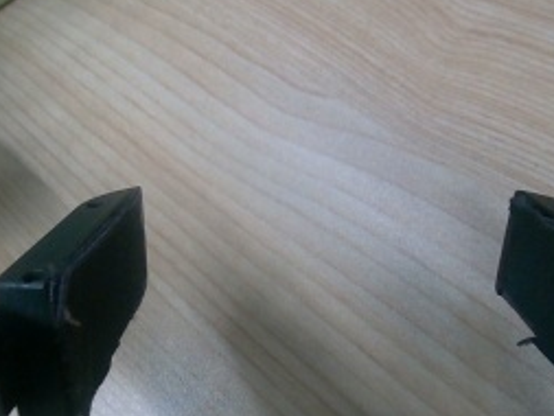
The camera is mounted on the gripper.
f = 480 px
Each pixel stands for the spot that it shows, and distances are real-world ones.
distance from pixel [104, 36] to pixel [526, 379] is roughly 178 mm
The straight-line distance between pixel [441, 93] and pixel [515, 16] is 40 mm.
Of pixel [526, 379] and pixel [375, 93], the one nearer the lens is pixel [526, 379].
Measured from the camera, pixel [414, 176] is 135 mm away.
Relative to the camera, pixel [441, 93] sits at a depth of 146 mm.
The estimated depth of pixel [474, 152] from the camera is 135 mm.
